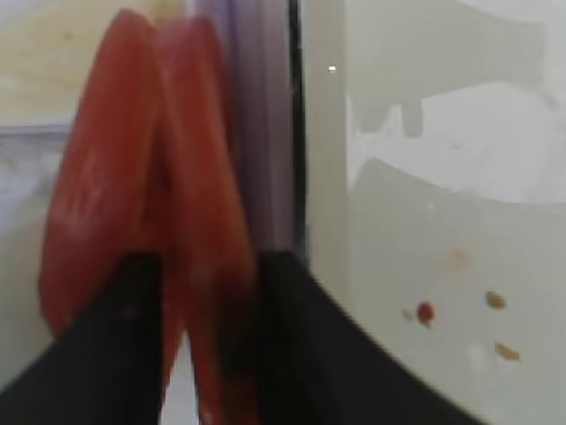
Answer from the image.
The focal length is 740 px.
1. depth from camera for the tomato slices at [158, 248]
A rough figure will do.
12 cm.
